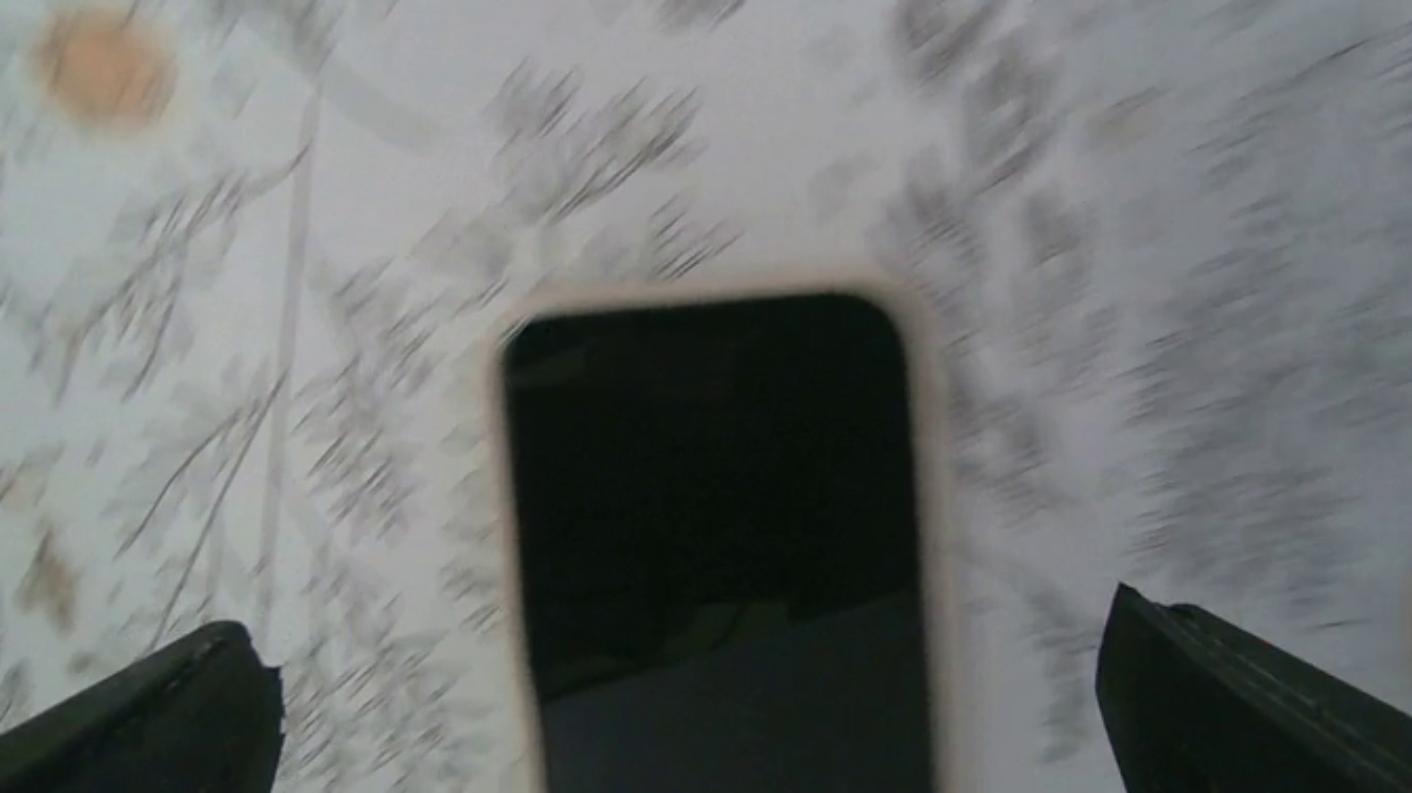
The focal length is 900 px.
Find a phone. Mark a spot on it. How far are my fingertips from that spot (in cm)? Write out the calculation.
Where the fingertips would meet: pixel (706, 666), depth ≈ 9.5 cm
Phone: pixel (737, 609), depth ≈ 16.3 cm
Forward = object depth − fingertip depth = 16.3 − 9.5 = 6.8 cm
Right of the fingertips ≈ 0.7 cm
Down from the fingertips ≈ 1.4 cm
Straight-line distance = √(forward² + right² + down²) = √(6.8² + 0.7² + 1.4²) = 7.0 cm
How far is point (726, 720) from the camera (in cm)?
16.4
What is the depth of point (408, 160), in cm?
15.4
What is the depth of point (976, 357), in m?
0.16
